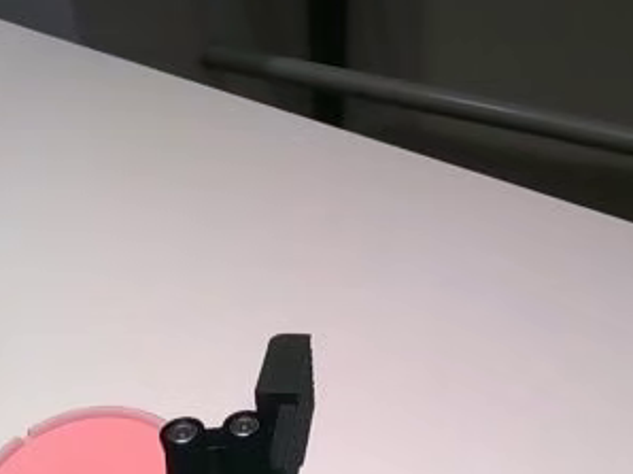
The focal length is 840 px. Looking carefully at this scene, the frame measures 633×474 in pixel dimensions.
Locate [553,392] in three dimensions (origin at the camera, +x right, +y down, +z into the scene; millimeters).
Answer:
(95, 62, 326)

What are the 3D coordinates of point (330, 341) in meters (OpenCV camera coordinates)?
(0.006, 0.044, 0.356)

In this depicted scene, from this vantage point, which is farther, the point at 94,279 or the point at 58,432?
the point at 94,279

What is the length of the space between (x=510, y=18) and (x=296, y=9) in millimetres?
260

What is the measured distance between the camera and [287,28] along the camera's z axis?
989mm

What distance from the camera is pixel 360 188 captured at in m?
0.442

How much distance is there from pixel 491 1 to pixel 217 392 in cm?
66.2

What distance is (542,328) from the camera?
35.4 cm

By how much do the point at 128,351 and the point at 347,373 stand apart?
9.1 centimetres

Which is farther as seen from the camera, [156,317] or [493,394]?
[156,317]

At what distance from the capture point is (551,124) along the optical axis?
0.725 m

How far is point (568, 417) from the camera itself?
31.6 centimetres

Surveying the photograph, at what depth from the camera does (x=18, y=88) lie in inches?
21.02

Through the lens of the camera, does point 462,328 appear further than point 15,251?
No

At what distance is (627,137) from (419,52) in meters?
0.317

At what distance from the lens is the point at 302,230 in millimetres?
414

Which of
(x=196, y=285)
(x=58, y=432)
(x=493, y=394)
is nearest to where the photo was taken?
(x=58, y=432)

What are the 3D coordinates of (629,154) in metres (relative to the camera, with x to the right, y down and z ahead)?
(0.275, -0.073, 0.710)

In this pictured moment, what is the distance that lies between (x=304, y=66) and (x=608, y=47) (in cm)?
32.1

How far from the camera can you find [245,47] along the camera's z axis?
0.911m

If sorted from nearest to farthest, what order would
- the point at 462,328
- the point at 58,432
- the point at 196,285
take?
the point at 58,432
the point at 462,328
the point at 196,285

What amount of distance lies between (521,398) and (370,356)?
6.5 cm

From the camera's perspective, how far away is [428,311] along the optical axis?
0.367m
